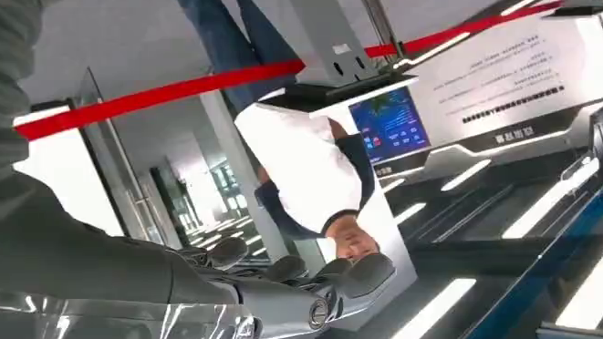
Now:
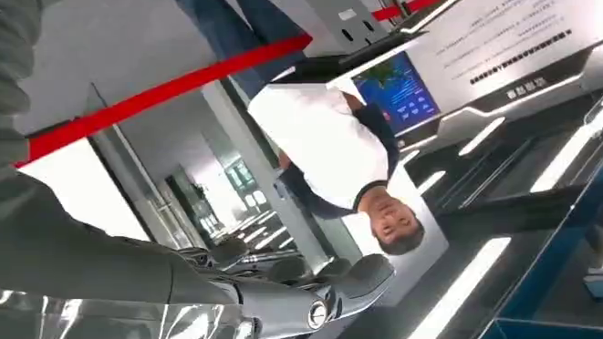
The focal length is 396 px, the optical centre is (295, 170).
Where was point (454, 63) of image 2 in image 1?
[450, 100]
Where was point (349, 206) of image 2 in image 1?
[318, 230]
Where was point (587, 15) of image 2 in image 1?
[578, 75]
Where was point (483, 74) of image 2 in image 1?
[475, 114]
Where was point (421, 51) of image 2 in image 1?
[420, 84]
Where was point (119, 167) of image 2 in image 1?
[103, 154]
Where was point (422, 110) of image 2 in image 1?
[413, 141]
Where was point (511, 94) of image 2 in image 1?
[499, 138]
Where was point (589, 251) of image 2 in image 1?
[548, 303]
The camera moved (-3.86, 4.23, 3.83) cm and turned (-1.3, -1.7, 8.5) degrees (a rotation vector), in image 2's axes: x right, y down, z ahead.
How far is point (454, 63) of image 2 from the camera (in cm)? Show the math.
Same point in image 1: (450, 100)
Lens distortion: small
Corrected for the turn = (450, 100) rotated by (1.3, 1.7, -8.5) degrees = (451, 66)
Parallax in x = 451 − 454 = -3 px, too small to triangulate
Depth by eye ≈ 582.0 cm
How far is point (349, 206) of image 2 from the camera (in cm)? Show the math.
Same point in image 1: (318, 230)
Lens distortion: small
Corrected for the turn = (318, 230) rotated by (1.3, 1.7, -8.5) degrees = (338, 216)
Parallax in x = 338 − 349 = -11 px
Pixels from centre = 338 − 295 = 43 px
Depth = (focal length × move right − pixels from centre × move ahead) ÷ parallax = (396 × (-3.86) − 43 × 3.83) ÷ (-11) = (-1528.56 − 164.69) ÷ (-11) = -1693.25 ÷ (-11) = 153.9 cm
